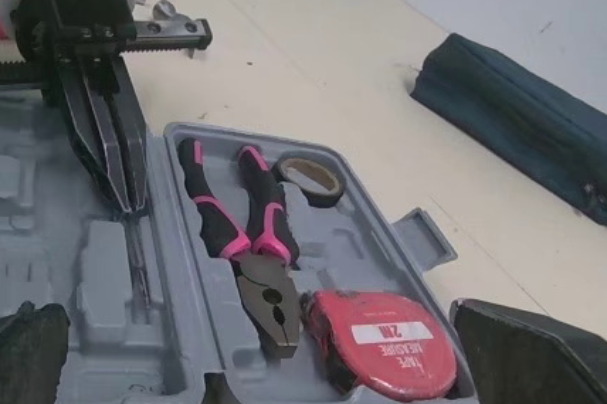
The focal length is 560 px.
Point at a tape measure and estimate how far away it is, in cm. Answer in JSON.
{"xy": [380, 340], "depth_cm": 23.3}
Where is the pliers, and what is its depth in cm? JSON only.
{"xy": [260, 251], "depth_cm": 26.6}
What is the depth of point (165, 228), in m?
0.250
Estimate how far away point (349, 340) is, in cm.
22.9
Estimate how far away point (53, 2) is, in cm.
23.6
